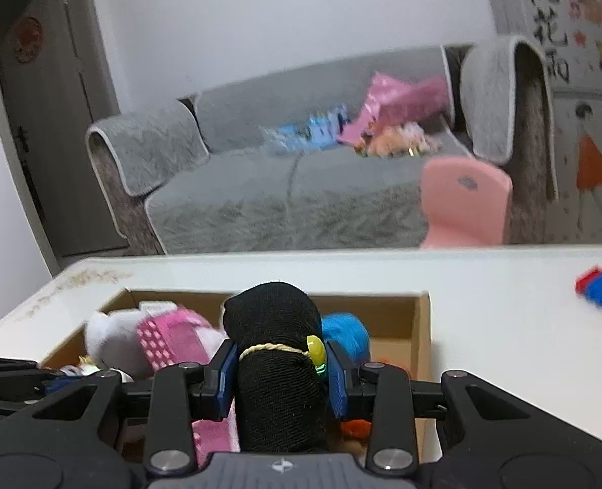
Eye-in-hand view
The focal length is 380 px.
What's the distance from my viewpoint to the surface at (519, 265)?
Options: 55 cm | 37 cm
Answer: 37 cm
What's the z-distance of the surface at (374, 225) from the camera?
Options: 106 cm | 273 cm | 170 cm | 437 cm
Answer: 106 cm
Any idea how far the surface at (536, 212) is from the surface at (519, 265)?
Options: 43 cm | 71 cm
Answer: 71 cm
